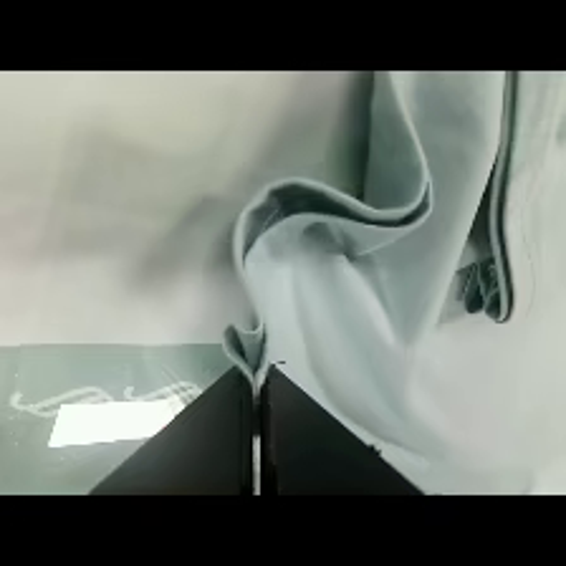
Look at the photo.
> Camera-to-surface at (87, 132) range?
approx. 6.0 inches
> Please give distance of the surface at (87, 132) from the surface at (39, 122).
approx. 0.5 inches
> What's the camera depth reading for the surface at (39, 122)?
approx. 5.7 inches
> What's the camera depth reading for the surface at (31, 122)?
approx. 5.7 inches
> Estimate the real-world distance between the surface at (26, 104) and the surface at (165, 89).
approx. 1.4 inches
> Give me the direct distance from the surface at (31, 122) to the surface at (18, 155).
approx. 0.3 inches
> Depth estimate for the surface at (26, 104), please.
approx. 5.6 inches
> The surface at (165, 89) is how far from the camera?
approx. 6.3 inches
